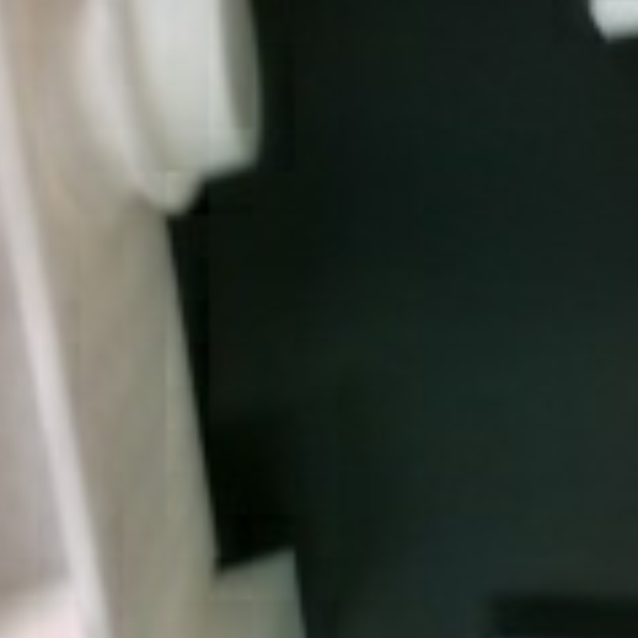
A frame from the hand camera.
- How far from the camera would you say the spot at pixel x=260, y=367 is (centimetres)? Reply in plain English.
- From the lens, the spot at pixel x=260, y=367 is about 16.5 centimetres away.
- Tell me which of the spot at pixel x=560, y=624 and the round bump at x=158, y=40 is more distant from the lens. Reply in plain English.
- Of the two, the spot at pixel x=560, y=624 and the round bump at x=158, y=40, the farther is the spot at pixel x=560, y=624.
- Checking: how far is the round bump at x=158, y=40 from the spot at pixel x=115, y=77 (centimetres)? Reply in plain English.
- The direct distance between the round bump at x=158, y=40 and the spot at pixel x=115, y=77 works out to 0.6 centimetres.
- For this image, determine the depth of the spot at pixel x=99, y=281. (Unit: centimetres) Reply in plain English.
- The spot at pixel x=99, y=281 is at a depth of 13.2 centimetres.
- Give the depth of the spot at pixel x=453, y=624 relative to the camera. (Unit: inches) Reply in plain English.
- The camera is separated from the spot at pixel x=453, y=624 by 6.7 inches.
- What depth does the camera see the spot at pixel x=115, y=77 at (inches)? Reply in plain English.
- The distance between the lens and the spot at pixel x=115, y=77 is 4.5 inches.
